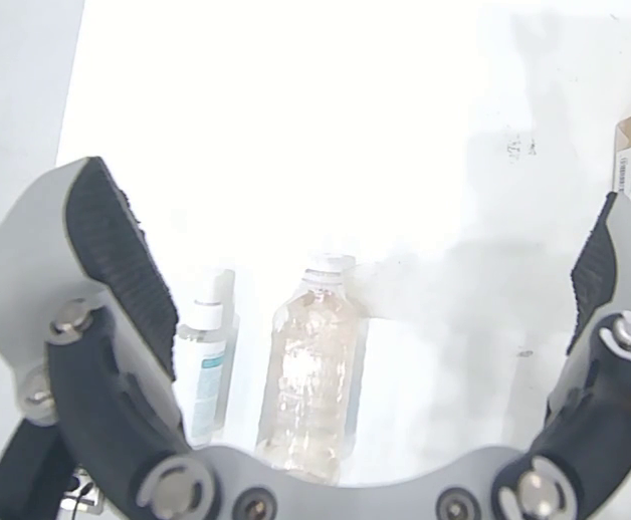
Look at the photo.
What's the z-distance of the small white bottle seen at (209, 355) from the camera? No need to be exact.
42 cm.
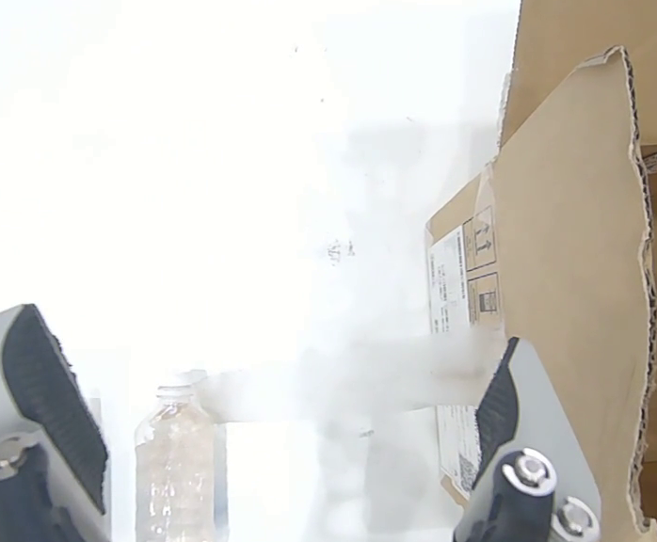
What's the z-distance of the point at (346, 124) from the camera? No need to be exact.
43 cm.
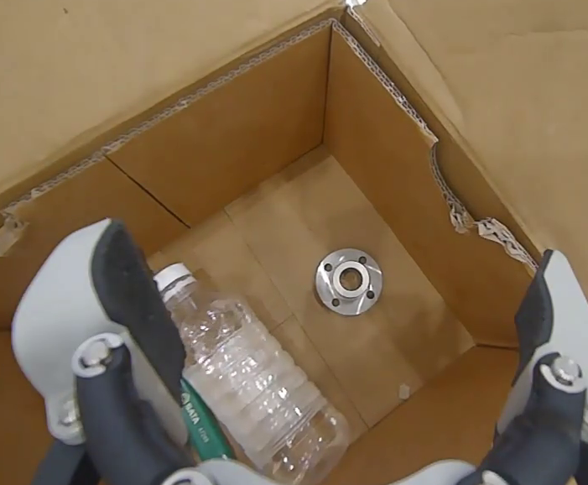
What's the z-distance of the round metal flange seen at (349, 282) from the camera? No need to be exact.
34 cm.
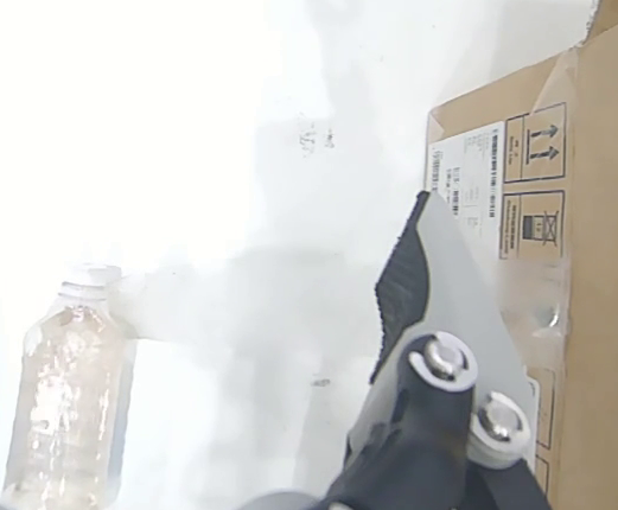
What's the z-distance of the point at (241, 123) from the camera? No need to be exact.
40 cm.
